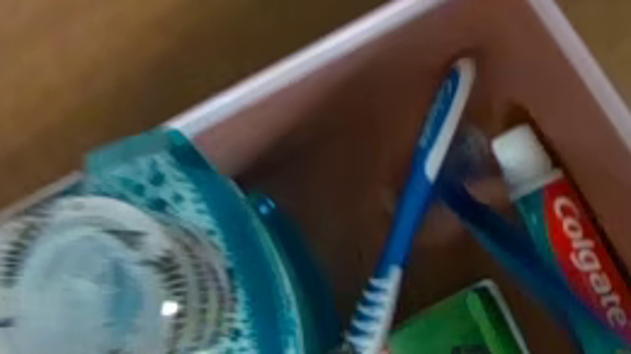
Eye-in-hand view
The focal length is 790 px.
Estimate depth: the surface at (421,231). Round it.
0.29 m

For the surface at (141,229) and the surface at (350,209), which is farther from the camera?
the surface at (350,209)

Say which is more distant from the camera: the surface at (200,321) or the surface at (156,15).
the surface at (156,15)

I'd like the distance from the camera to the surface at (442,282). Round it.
0.29 m

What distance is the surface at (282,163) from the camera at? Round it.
0.30 m

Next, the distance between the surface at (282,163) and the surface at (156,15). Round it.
0.08 m

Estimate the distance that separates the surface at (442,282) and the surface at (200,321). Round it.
0.16 m

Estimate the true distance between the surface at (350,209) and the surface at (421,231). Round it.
0.03 m

